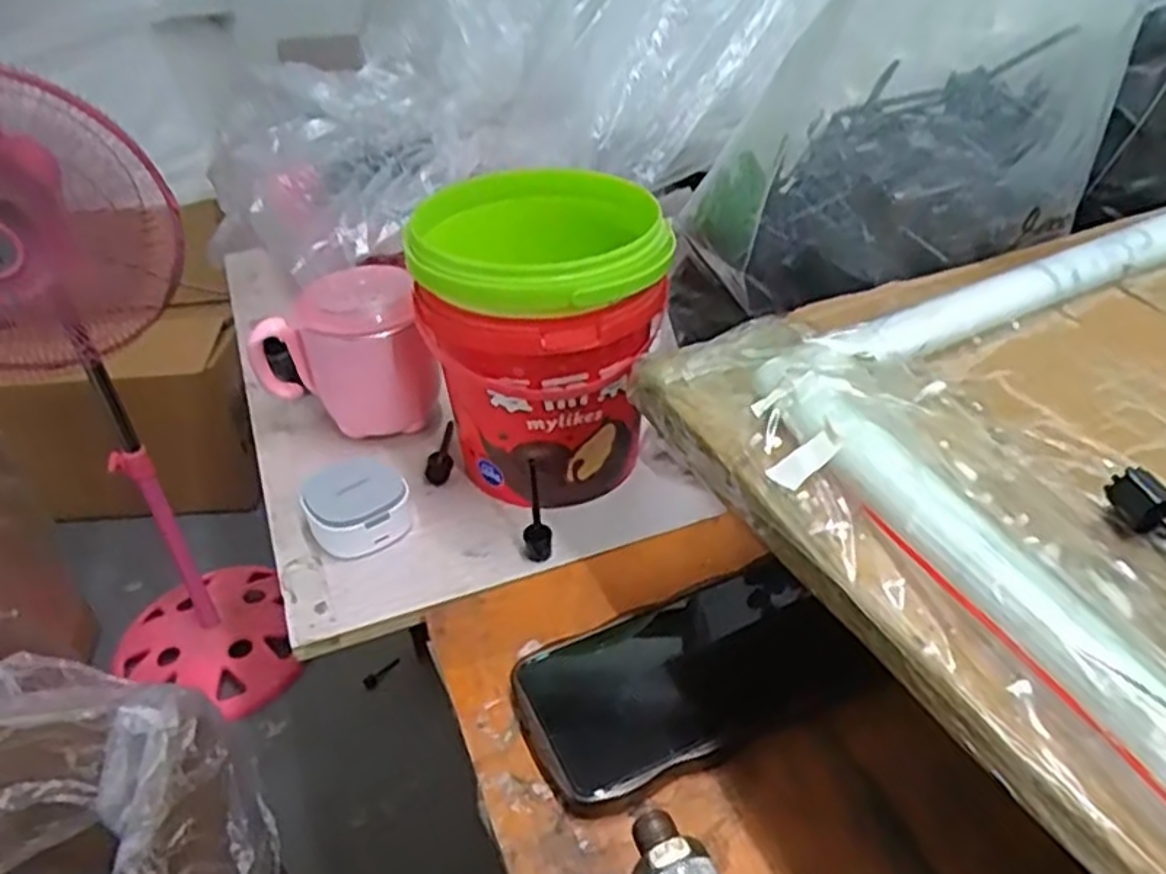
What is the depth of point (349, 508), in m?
0.46
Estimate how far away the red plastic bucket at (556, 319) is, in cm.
47.7
